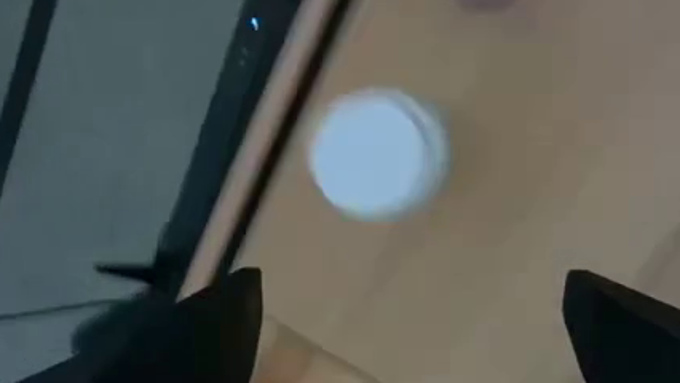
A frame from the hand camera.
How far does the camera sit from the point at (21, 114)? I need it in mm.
1445 mm.

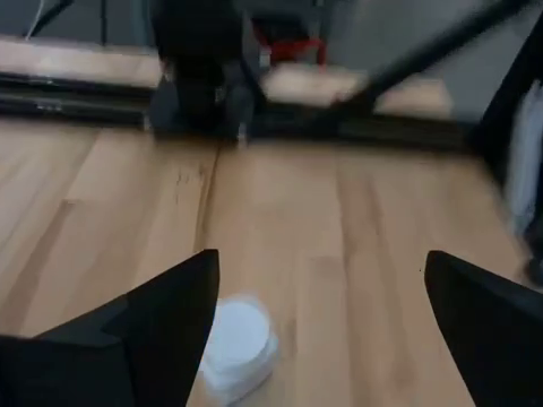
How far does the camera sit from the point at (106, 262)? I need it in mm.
332 mm.

